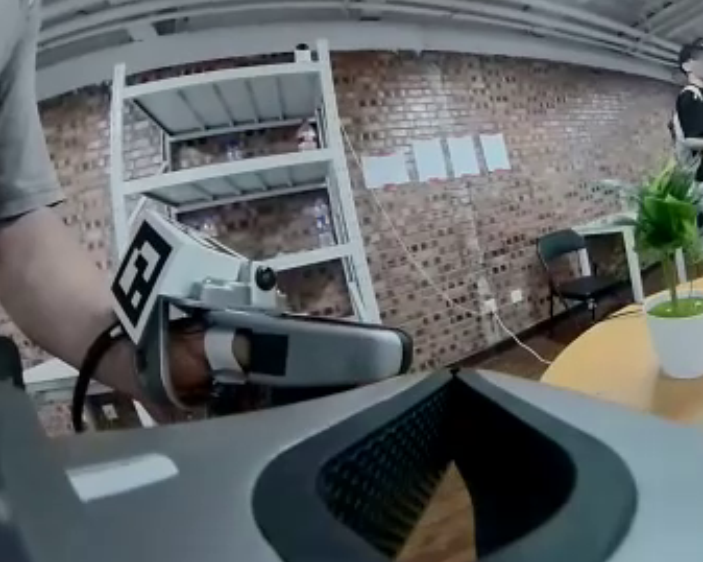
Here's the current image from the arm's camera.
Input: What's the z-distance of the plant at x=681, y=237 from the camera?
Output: 22.4 cm
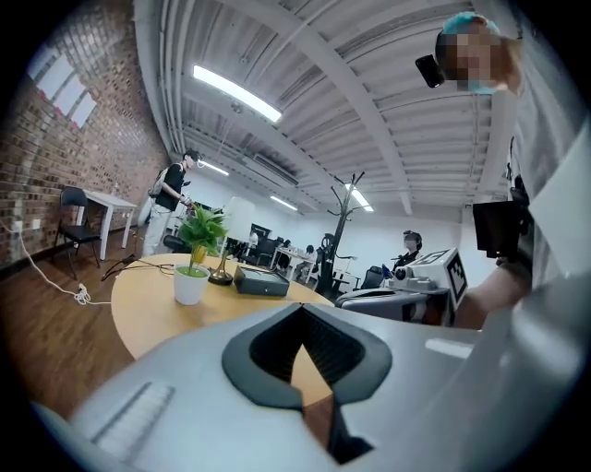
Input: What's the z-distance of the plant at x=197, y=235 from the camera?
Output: 31.8 cm
